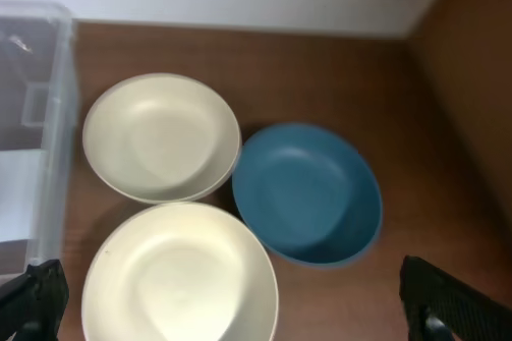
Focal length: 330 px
Operator: Forward gap along the gripper's axis between gripper tips and the white bowl @ (163, 136)?
a: 381 millimeters b: 202 millimeters c: 718 millimeters
Robot: a
Operator: Robot, how far forward along the approach axis is the blue plate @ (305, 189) from your fingertips?
a: 138 millimeters b: 341 millimeters c: 217 millimeters d: 536 millimeters
Robot: b
Operator: Is the blue plate left or right of the gripper, and by how much?
a: right by 114 millimeters b: left by 114 millimeters
Robot: a
Operator: Say whether the arm needs to shift left or right to align with the white bowl @ (163, 136).
a: right b: left
Robot: b
